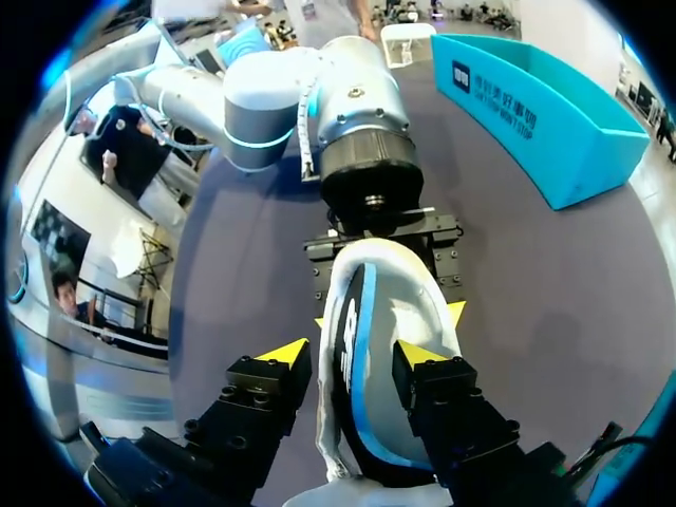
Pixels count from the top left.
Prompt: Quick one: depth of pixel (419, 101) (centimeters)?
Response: 34.9 cm

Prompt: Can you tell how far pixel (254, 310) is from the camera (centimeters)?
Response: 25.8 cm

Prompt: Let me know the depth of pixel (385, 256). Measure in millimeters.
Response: 111 mm

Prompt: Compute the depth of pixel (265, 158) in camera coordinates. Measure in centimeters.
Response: 26.8 cm

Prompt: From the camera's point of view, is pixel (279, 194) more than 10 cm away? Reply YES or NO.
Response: YES

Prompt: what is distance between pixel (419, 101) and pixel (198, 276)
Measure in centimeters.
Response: 53.3 cm

